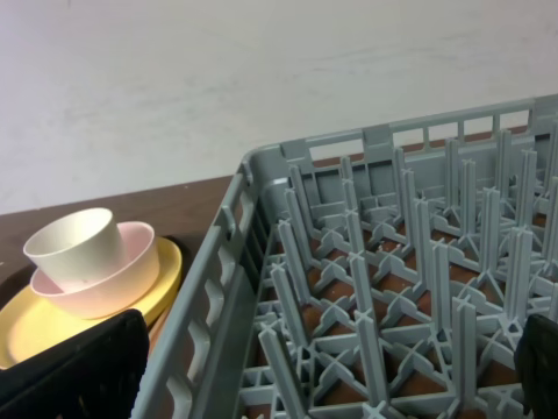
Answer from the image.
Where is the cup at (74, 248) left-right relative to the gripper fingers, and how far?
21.6 centimetres left.
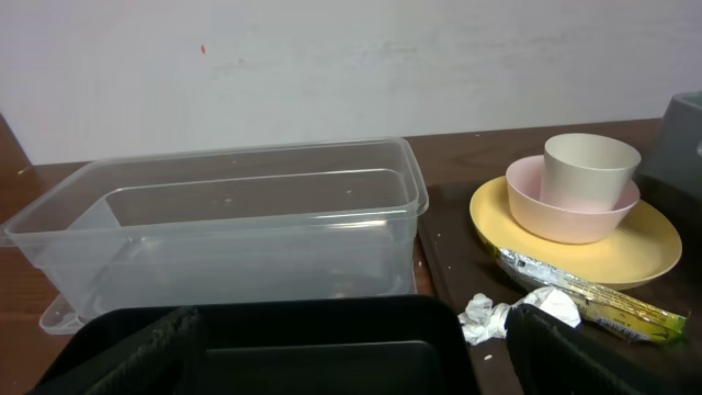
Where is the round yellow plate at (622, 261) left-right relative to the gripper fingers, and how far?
24.4 centimetres right.
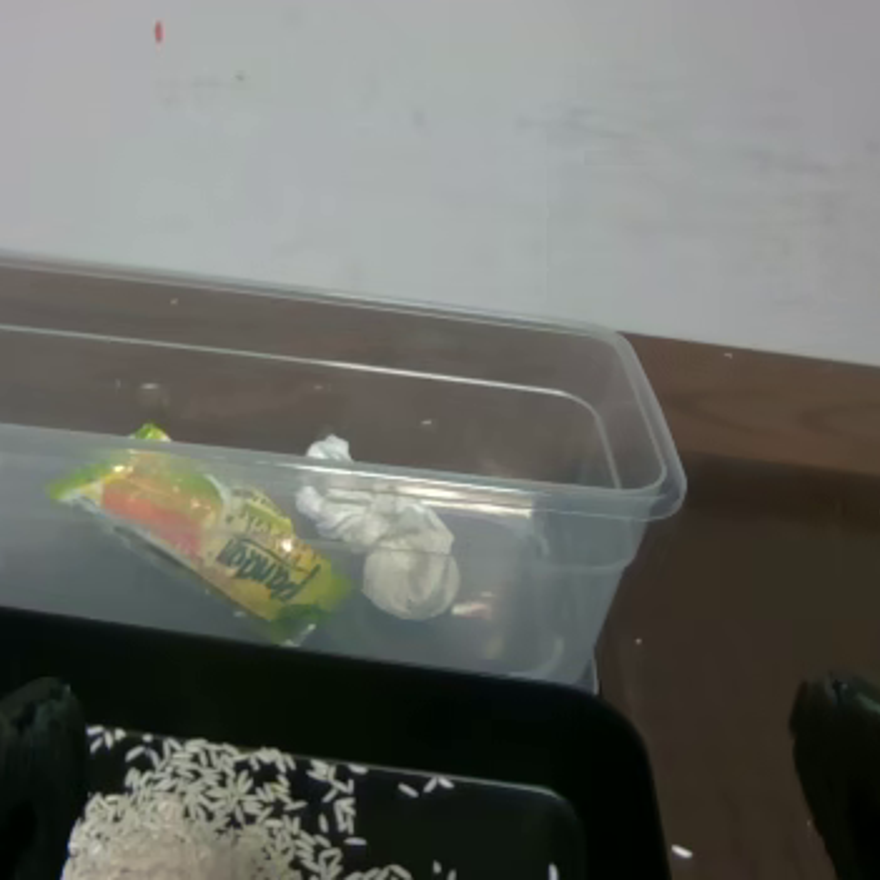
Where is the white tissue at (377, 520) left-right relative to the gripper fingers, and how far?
1.8 centimetres left.
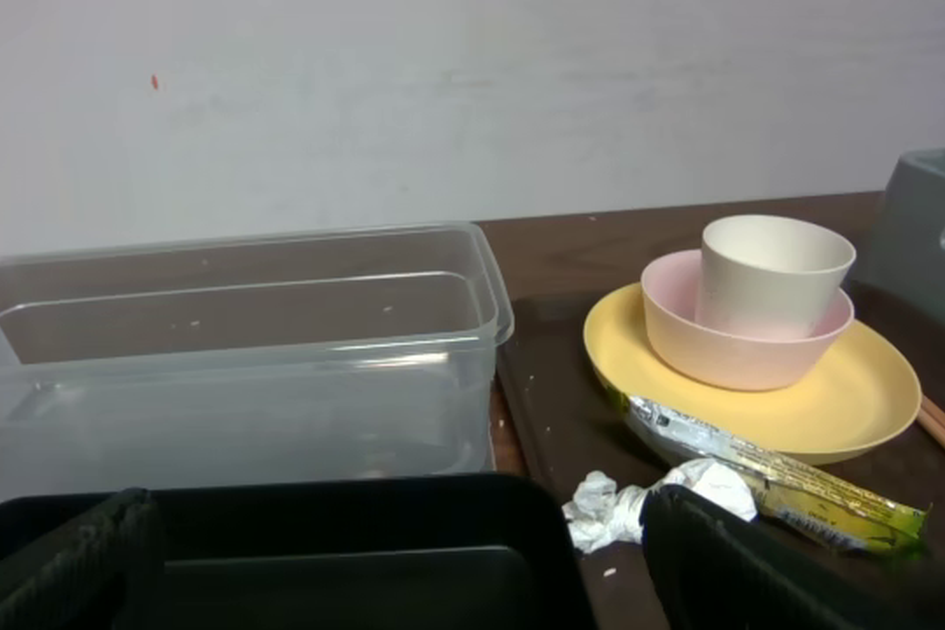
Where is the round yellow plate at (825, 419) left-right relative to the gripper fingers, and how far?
24.2 centimetres right.
